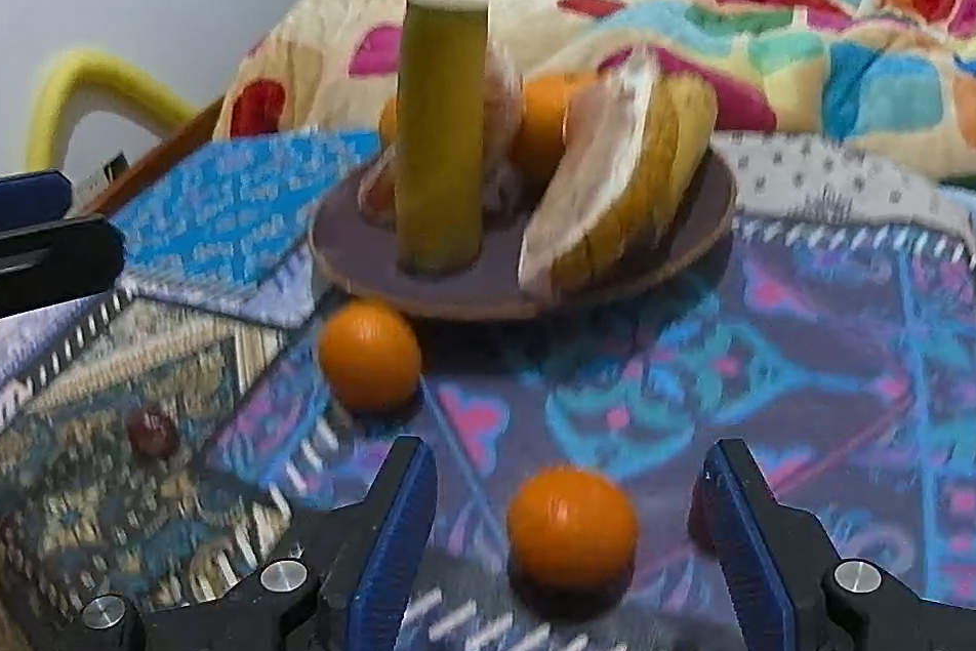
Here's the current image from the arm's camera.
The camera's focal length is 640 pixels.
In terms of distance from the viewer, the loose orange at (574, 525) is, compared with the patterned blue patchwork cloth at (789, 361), closer.
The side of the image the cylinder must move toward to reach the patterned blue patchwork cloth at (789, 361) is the right.
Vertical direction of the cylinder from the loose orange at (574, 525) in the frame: up
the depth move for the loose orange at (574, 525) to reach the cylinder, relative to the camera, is farther
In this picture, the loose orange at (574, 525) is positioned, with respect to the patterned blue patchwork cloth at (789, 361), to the left.
